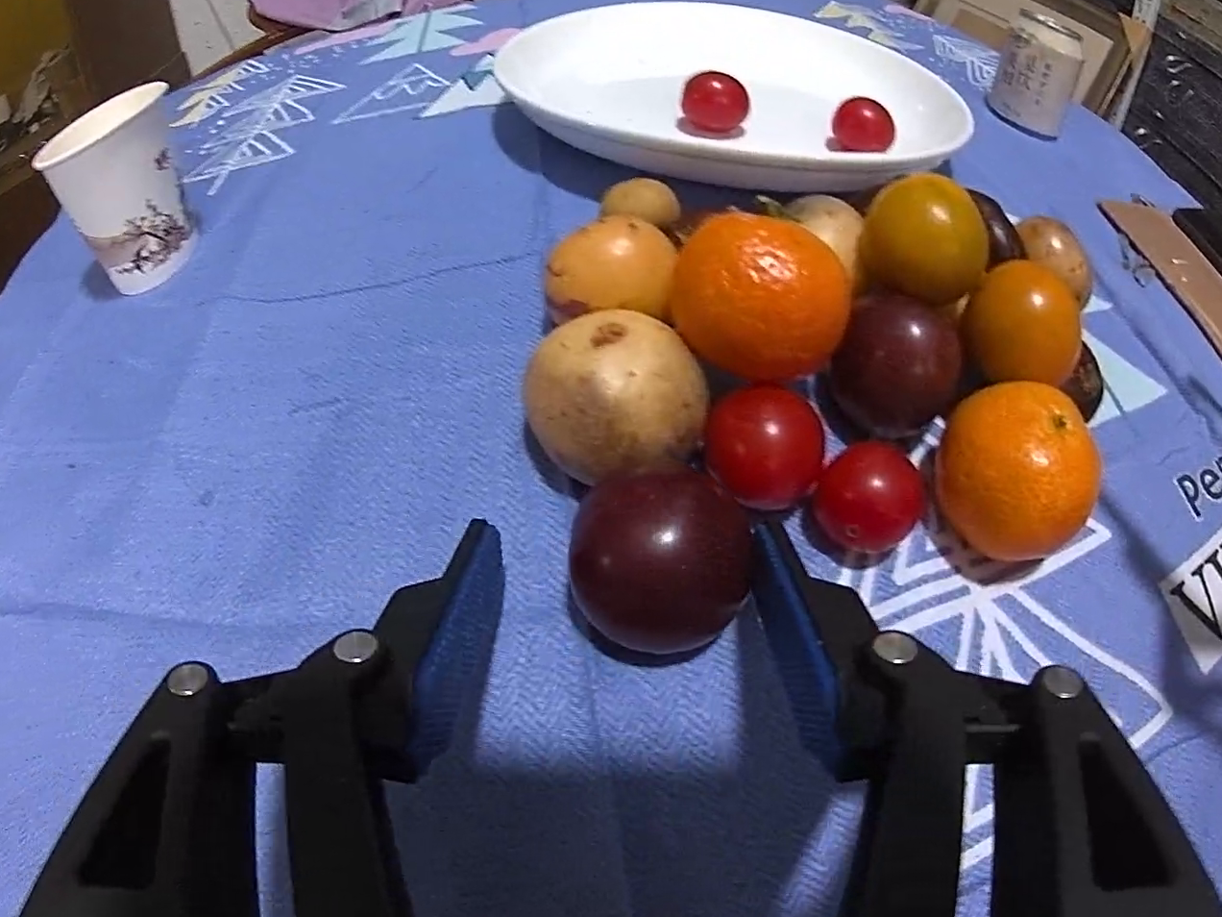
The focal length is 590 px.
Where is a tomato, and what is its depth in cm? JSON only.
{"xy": [763, 433], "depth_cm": 13.2}
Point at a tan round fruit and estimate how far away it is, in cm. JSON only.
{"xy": [613, 385], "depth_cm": 12.9}
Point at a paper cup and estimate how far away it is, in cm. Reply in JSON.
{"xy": [154, 242], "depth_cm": 19.9}
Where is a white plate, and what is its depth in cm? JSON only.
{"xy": [602, 78], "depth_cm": 31.5}
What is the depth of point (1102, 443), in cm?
15.4
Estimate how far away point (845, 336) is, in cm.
14.7
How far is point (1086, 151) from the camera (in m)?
0.328
